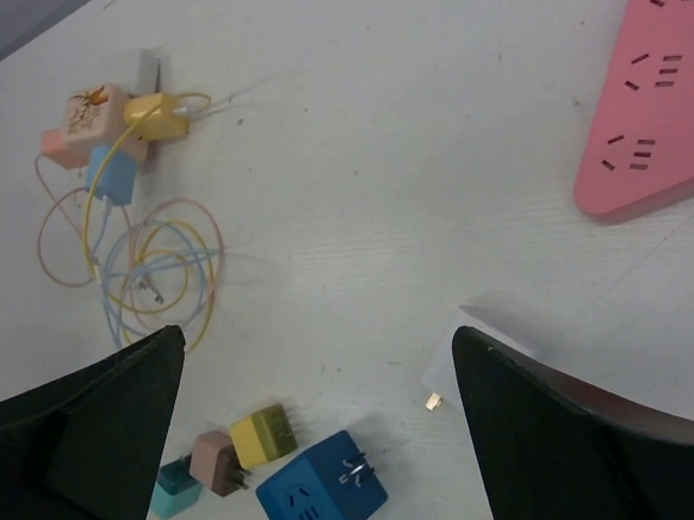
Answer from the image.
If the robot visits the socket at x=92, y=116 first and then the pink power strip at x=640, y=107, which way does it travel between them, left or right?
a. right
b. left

a

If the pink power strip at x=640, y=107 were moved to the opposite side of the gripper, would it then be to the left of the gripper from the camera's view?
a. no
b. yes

b

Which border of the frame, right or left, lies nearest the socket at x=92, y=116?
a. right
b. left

b

